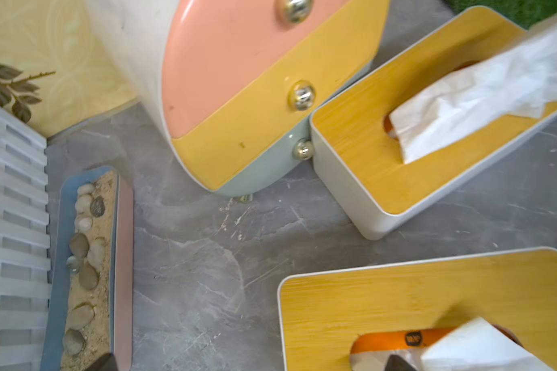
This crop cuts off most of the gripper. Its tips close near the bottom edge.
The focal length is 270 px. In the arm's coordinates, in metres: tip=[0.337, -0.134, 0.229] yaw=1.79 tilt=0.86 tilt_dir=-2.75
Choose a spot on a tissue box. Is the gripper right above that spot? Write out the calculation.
Tissue box: pixel (382, 190)
Where the gripper would land: (284, 342)
Error right in the image ≈ 0.097 m
Error up in the image ≈ 0.118 m
Image right, in the arm's axes = (cos(yaw), sin(yaw)) = (cos(1.79), sin(1.79)) = (-0.217, 0.976)
Image up, in the arm's axes = (-sin(yaw), cos(yaw)) = (-0.976, -0.217)
Move = error right × image right + error up × image up = 0.097 × (-0.217, 0.976) + 0.118 × (-0.976, -0.217) = (-0.136, 0.069) m
New position = tip + move = (0.337, -0.134) + (-0.136, 0.069) = (0.201, -0.065) m
Distance to move = √((-0.136)² + 0.069²) = 0.153 m
Lined up (within 0.02 m)? 0.153 ≥ 0.02, so no
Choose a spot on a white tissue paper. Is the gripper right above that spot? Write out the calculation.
White tissue paper: pixel (525, 87)
Where the gripper would land: (284, 342)
Error right in the image ≈ 0.187 m
Error up in the image ≈ 0.161 m
Image right, in the arm's axes = (cos(yaw), sin(yaw)) = (cos(1.79), sin(1.79)) = (-0.217, 0.976)
Image up, in the arm's axes = (-sin(yaw), cos(yaw)) = (-0.976, -0.217)
Move = error right × image right + error up × image up = 0.187 × (-0.217, 0.976) + 0.161 × (-0.976, -0.217) = (-0.198, 0.148) m
New position = tip + move = (0.337, -0.134) + (-0.198, 0.148) = (0.139, 0.014) m
Distance to move = √((-0.198)² + 0.148²) = 0.247 m
Lined up (within 0.02 m)? 0.247 ≥ 0.02, so no
